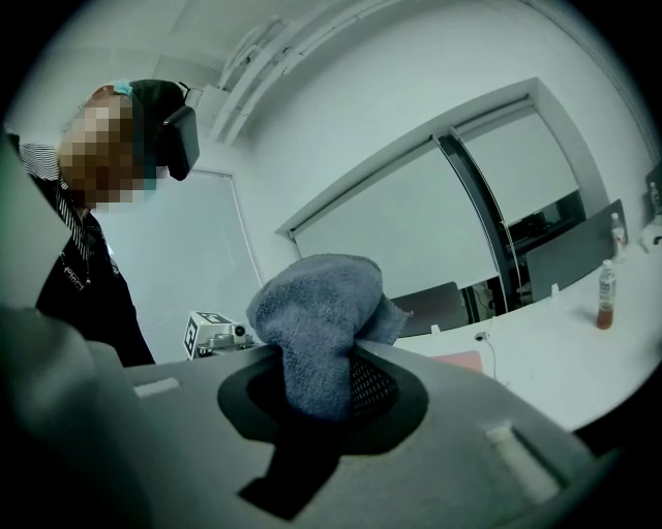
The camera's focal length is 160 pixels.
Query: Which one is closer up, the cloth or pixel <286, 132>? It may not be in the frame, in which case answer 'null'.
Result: the cloth
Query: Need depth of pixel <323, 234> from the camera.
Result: 103.2cm
